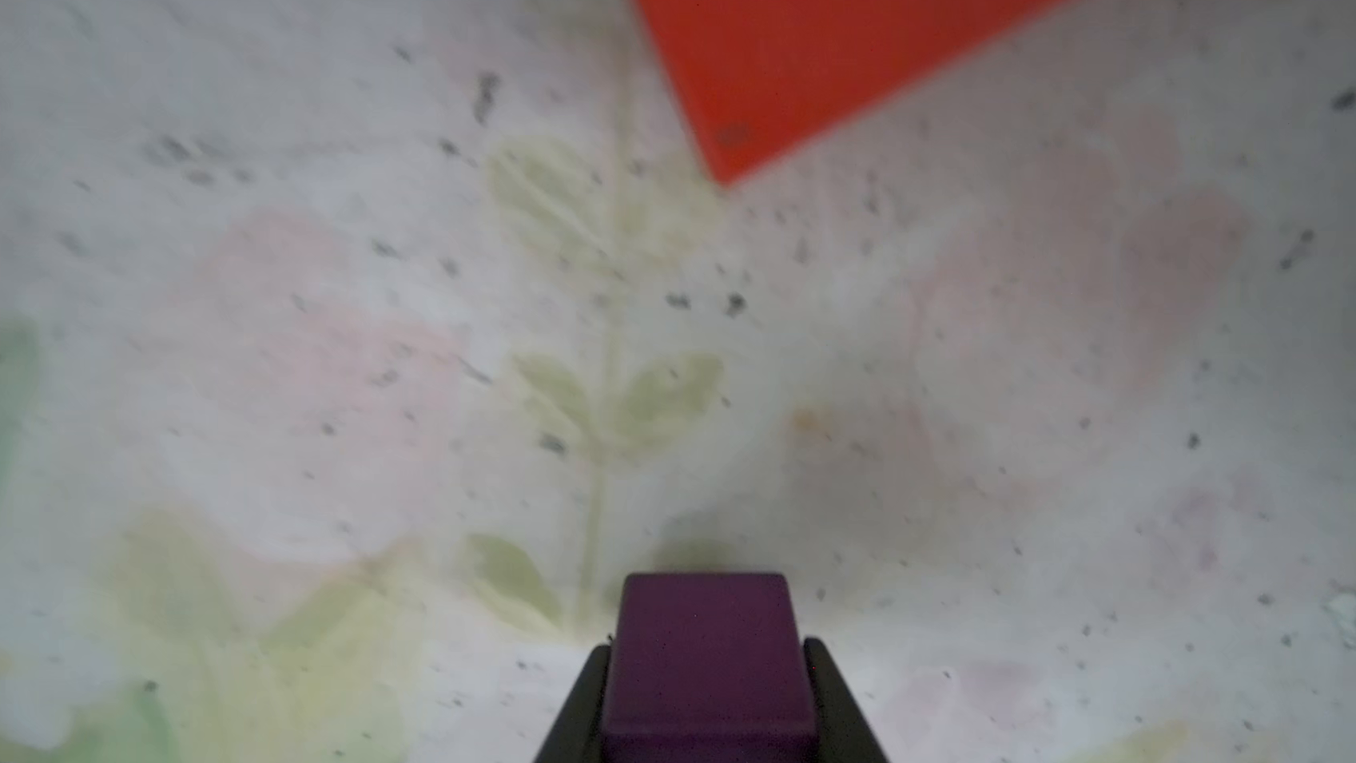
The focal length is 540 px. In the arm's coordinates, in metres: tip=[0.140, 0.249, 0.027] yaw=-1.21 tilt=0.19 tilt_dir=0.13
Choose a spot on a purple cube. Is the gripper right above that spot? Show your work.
Purple cube: at (706, 702)
Where the gripper would land: (700, 677)
Offset right in the picture ≈ 0.000 m
Offset up in the picture ≈ 0.011 m (measured in the arm's xy plane; from this camera angle, the point appears below the landing spot)
Picture right, in the arm's axes = (cos(yaw), sin(yaw)) = (cos(-1.21), sin(-1.21)) = (0.353, -0.936)
Picture up, in the arm's axes = (-sin(yaw), cos(yaw)) = (0.936, 0.353)
Move = offset right × picture right + offset up × picture up = 0.000 × (0.353, -0.936) + 0.011 × (0.936, 0.353) = (0.010, 0.004) m
Goal = tip + move = (0.140, 0.249) + (0.010, 0.004) = (0.150, 0.253) m
Length of the move = √(0.010² + 0.004²) = 0.011 m
Lined up (within 0.02 m)? 0.011 < 0.02, so yes
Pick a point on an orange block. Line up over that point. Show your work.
Orange block: at (808, 3)
Where the gripper would land: (700, 677)
Offset right in the picture ≈ 0.010 m
Offset up in the picture ≈ 0.094 m
Picture right, in the arm's axes = (cos(yaw), sin(yaw)) = (cos(-1.21), sin(-1.21)) = (0.353, -0.936)
Picture up, in the arm's axes = (-sin(yaw), cos(yaw)) = (0.936, 0.353)
Move = offset right × picture right + offset up × picture up = 0.010 × (0.353, -0.936) + 0.094 × (0.936, 0.353) = (0.092, 0.024) m
Goal = tip + move = (0.140, 0.249) + (0.092, 0.024) = (0.232, 0.273) m
Length of the move = √(0.092² + 0.024²) = 0.095 m
Already lined up (within 0.02 m)? 0.095 ≥ 0.02, so no
